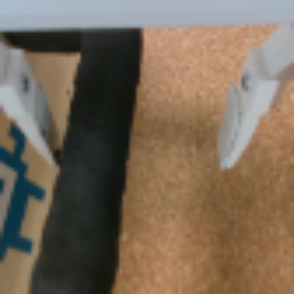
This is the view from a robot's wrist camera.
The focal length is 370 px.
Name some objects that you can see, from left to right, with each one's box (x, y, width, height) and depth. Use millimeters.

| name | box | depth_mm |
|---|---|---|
| cardboard box | [0, 112, 56, 182] | 226 |
| black foam tube | [28, 28, 116, 266] | 133 |

